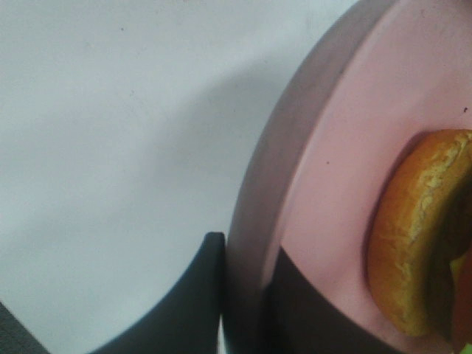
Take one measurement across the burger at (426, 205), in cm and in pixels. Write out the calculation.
Physical size ≈ 8.2 cm
Endpoints: (400, 331), (443, 130)
Size in pixels = √((443 − 400)² + (331 − 130)²) = 206 px
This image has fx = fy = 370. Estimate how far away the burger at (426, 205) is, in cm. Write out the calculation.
Depth = focal length × physical size / size in pixels = 370 × 8.2 / 206 = 14.7 cm
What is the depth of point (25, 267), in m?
0.225
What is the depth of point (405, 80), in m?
0.132
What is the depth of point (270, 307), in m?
0.080
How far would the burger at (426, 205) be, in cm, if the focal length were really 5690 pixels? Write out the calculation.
Depth = focal length × physical size / size in pixels = 5690 × 8.2 / 206 = 226.5 cm
